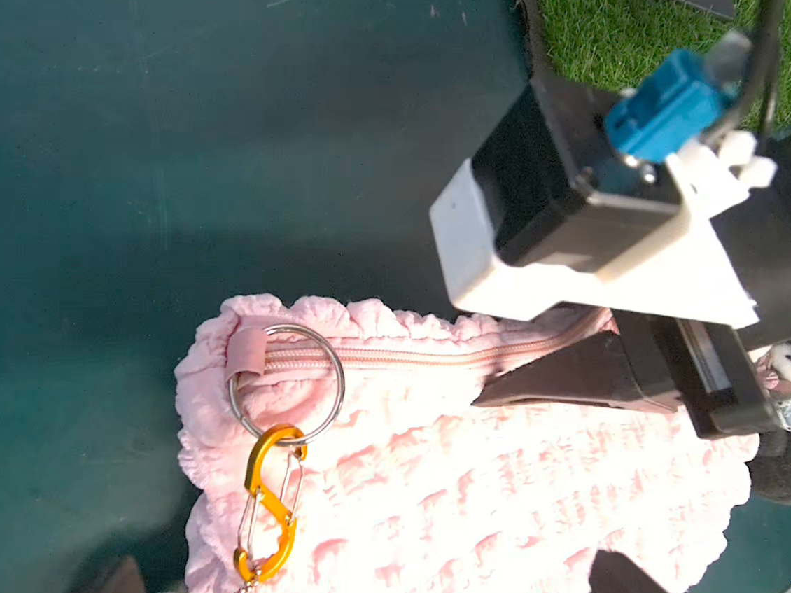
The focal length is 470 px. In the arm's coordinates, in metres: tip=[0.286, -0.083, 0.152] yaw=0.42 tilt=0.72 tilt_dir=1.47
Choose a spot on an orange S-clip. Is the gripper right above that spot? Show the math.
Orange S-clip: at (273, 503)
Where the gripper would land: (279, 473)
Offset right in the picture ≈ -0.003 m
Offset up in the picture ≈ -0.007 m
Picture right, in the arm's axes = (cos(yaw), sin(yaw)) = (cos(0.42), sin(0.42)) = (0.913, 0.408)
Picture up, in the arm's axes = (-sin(yaw), cos(yaw)) = (-0.408, 0.913)
Move = offset right * picture right + offset up * picture up = -0.003 * (0.913, 0.408) + (-0.007) * (-0.408, 0.913) = (0.000, -0.008) m
Goal = tip + move = (0.286, -0.083) + (0.000, -0.008) = (0.286, -0.091) m
Distance to move = sqrt(0.000^2 + (-0.008)^2) = 0.008 m
Lined up (within 0.02 m)? 0.008 < 0.02, so yes
